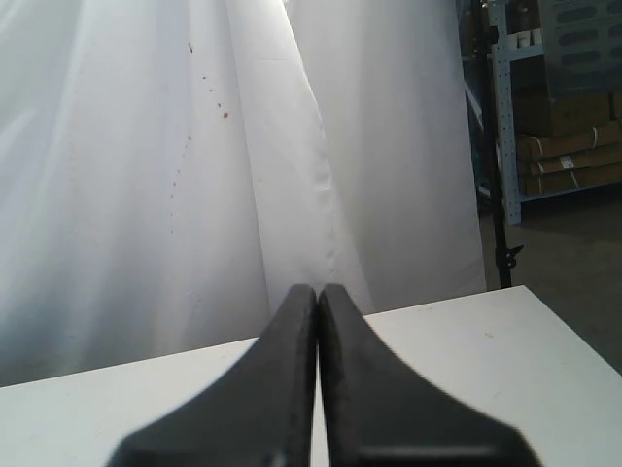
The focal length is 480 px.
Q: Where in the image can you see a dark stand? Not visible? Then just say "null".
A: (497,195)
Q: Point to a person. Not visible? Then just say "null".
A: null
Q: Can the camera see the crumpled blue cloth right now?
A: No
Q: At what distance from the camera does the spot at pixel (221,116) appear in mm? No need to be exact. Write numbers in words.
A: Seven hundred seventy-five millimetres
